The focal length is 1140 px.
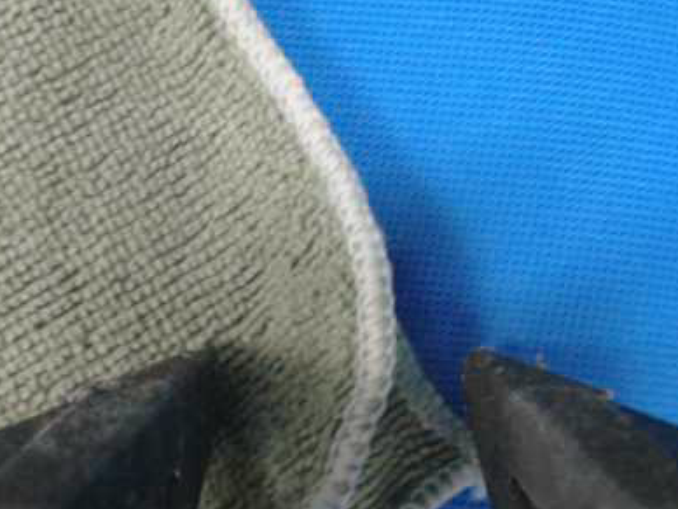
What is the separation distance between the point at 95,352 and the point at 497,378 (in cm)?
6.0

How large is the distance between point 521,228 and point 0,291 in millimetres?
77

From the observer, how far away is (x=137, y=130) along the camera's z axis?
0.561 ft

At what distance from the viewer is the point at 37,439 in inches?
4.35

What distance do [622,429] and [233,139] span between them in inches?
3.11

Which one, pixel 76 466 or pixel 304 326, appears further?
pixel 304 326

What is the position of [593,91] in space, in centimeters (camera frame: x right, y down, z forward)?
(3.8, -2.4, 17.3)

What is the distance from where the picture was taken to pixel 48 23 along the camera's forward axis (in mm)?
174

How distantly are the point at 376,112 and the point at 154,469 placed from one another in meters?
0.07

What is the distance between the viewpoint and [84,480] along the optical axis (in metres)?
0.10

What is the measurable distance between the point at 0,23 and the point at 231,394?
0.07 m

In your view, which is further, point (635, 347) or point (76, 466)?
point (635, 347)

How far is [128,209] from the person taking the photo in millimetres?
169

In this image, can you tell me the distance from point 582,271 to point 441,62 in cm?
3.8

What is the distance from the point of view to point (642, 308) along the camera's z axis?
0.17 meters

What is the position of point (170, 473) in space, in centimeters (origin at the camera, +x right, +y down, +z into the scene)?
(-1.9, 2.5, 12.9)

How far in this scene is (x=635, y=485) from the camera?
0.10m

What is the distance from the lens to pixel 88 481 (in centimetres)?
10.0

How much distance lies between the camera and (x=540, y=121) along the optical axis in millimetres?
172

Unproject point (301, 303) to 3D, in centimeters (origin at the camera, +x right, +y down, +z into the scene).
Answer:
(-0.5, 0.7, 16.1)

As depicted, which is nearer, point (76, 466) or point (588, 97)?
point (76, 466)
